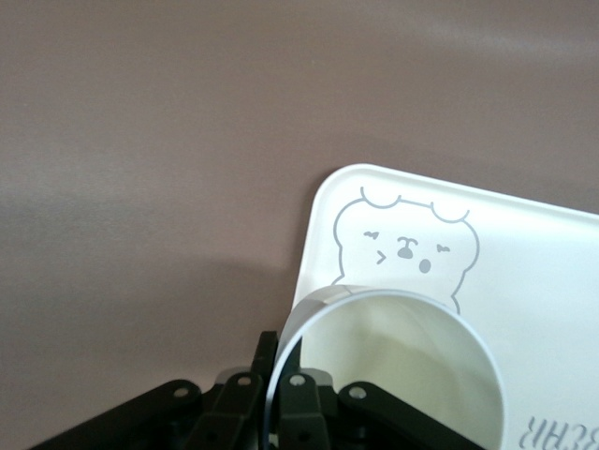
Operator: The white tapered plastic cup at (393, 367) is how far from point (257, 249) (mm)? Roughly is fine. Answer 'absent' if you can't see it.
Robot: 111
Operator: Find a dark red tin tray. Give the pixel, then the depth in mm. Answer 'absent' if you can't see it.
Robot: absent
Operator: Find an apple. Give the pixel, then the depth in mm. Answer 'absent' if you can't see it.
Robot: absent
